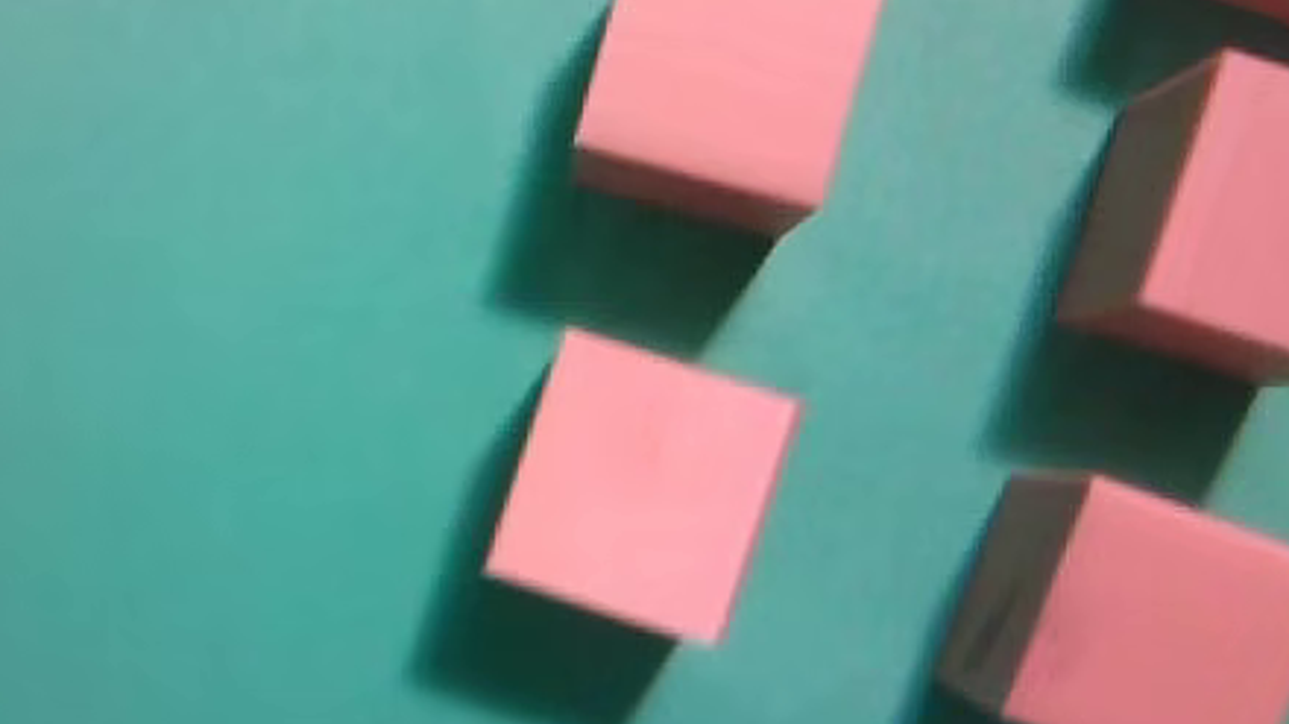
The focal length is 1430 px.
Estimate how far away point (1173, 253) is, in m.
0.166
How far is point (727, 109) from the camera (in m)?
0.171
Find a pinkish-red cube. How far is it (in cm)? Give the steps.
Pixel: (736, 36)
Edges: (605, 33), (850, 103)
Apparent size = sqrt((850 - 605)^2 + (103 - 33)^2) = 255 px
Physical size ≈ 3.0 cm
Distance from the camera = focal length * physical size / apparent size = 1430 * 3.0 / 255 = 16.8 cm
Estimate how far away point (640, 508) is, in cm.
17.2
